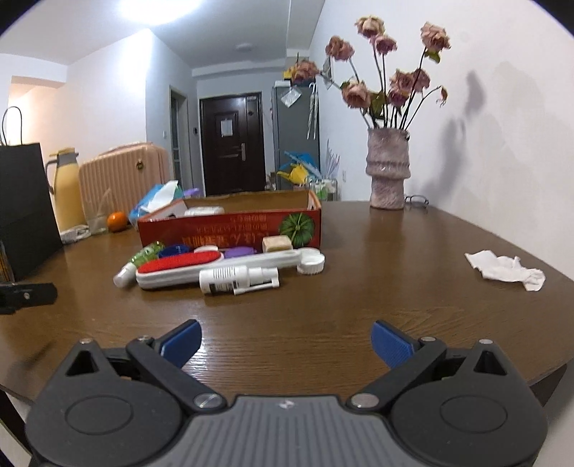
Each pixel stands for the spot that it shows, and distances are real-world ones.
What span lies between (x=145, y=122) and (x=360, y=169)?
2.393 meters

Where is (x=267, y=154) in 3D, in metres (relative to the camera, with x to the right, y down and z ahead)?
(-0.382, -1.962, 4.723)

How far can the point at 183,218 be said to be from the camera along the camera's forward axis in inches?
16.70

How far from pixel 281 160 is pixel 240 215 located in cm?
292.3

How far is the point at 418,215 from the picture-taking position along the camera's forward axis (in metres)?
0.663

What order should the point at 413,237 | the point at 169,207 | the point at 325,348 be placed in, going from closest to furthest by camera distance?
the point at 325,348 < the point at 413,237 < the point at 169,207

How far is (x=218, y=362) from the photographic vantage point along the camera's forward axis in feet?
0.698

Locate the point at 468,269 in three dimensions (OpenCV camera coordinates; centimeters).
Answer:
(28.3, 1.5, 35.2)

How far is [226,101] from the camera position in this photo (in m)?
4.271

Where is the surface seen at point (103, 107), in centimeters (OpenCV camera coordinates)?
(-219.6, -181.2, 222.4)

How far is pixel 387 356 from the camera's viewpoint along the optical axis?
111 mm

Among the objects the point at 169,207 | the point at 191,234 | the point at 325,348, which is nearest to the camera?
the point at 325,348

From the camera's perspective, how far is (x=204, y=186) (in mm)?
4853

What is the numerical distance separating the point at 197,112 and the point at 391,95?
4.824m

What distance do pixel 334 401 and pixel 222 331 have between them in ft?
0.708

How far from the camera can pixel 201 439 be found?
4.2cm

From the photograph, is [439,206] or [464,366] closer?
[464,366]

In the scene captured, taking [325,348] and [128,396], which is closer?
[128,396]

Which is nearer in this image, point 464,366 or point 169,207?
point 464,366

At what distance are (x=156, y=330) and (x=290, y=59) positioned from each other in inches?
164.91

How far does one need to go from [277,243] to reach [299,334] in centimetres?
17.7

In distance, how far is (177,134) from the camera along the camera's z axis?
3.698 m

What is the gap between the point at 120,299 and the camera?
0.310m
